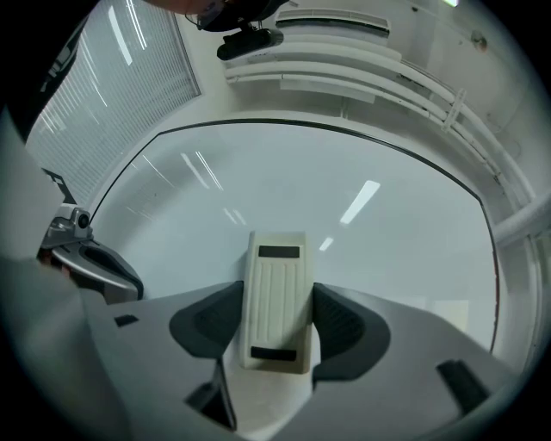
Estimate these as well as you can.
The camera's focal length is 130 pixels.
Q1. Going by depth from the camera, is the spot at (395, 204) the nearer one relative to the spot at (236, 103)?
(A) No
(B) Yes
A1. B

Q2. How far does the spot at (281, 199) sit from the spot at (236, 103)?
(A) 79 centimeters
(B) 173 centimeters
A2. B

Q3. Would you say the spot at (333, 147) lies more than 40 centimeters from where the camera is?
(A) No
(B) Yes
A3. A

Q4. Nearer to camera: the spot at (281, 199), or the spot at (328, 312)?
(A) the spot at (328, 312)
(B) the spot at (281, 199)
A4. A

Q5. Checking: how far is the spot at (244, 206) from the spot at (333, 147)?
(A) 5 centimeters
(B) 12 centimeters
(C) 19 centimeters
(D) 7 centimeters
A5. C

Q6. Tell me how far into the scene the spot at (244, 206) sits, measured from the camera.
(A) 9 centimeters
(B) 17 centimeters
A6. B

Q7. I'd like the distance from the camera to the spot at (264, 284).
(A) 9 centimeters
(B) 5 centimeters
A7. A

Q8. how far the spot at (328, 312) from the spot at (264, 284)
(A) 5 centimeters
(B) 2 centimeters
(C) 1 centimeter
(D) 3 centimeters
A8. A

